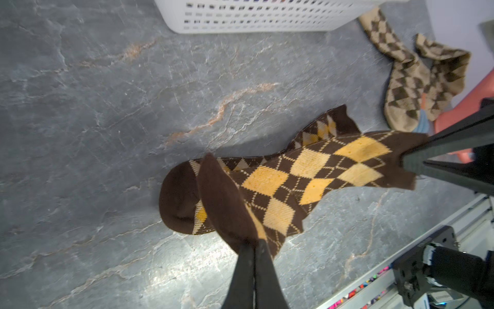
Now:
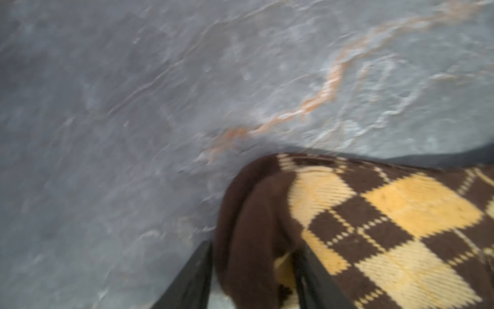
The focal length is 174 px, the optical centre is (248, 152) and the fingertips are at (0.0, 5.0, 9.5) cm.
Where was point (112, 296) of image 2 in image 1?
[106, 229]
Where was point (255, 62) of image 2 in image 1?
[185, 104]
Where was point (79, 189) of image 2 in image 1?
[89, 166]
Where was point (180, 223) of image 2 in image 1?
[149, 180]
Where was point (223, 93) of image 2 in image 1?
[171, 116]
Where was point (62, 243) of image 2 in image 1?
[73, 200]
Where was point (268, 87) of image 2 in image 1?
[192, 114]
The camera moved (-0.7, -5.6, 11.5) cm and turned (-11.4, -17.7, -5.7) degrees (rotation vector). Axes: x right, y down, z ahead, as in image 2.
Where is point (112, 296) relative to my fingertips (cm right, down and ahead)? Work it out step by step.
Same point in image 1: (106, 229)
Lens distortion: small
Without the rotation = (106, 229) rotated by (11.4, 17.7, 5.7) degrees = (180, 172)
Disparity in y = 172 − 296 = -124 px
Pixels from centre = 172 − 152 = 20 px
Depth = (focal length × move down − pixels from centre × move ahead) / disparity = (174 × (-5.6) − 20 × 11.5) / (-124) = (-974.4 − 230) / (-124) = -1204.4 / (-124) = 9.7 cm
Right of the camera ≈ -7.6 cm
Down from the camera ≈ 7.6 cm
Offset = (right, down, depth) − fingertips = (-7.6, 7.6, 9.7) − (0.0, 5.0, 9.5) = (-7.6, 2.6, 0.2) cm
Between the fingers? no
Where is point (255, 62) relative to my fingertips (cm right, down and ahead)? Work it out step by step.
Same point in image 1: (185, 104)
Lens distortion: small
Without the rotation = (185, 104) rotated by (11.4, 17.7, 5.7) degrees = (246, 64)
Disparity in x = 246 − 255 = -9 px, too small to triangulate
Depth by eye ≈ 9.1 cm
Right of the camera ≈ 0.3 cm
Down from the camera ≈ -4.4 cm
Offset = (right, down, depth) − fingertips = (0.3, -4.4, 9.1) − (0.0, 5.0, 9.5) = (0.3, -9.4, -0.4) cm
Between the fingers? no
